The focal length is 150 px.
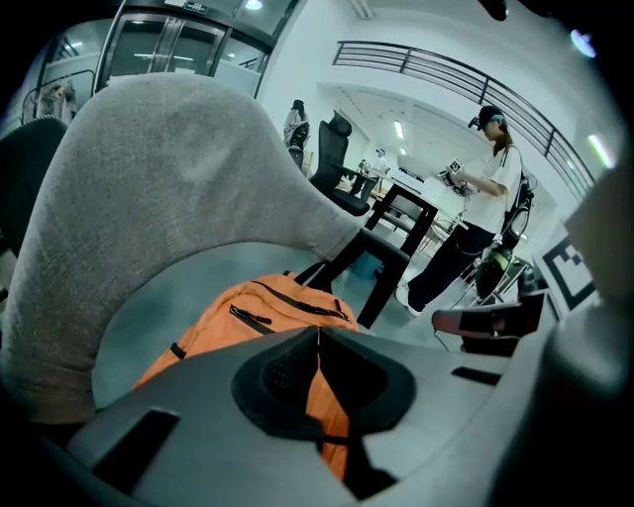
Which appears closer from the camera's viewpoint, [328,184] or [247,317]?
[247,317]

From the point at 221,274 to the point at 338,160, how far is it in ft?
4.57

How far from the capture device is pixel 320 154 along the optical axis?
1122 mm

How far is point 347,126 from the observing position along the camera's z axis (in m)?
1.18

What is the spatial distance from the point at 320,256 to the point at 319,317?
0.409ft

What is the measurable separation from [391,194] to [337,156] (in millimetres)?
721

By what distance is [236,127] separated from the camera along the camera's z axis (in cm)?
16.1

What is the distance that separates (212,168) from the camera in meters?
0.17

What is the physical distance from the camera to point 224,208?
0.698 ft

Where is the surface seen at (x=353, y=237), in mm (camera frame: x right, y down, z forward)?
(71, -31, 276)

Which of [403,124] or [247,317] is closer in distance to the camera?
[247,317]

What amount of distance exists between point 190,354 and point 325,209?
0.966 ft

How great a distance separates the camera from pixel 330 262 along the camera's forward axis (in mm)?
321

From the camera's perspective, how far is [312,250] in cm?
31.4

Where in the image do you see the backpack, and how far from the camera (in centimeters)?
(249, 318), 19.5 centimeters

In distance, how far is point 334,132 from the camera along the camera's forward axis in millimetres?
1154

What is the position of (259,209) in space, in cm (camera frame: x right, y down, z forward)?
(-9.8, -7.7, 24.6)

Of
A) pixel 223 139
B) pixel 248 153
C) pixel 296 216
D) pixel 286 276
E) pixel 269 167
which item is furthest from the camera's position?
pixel 286 276
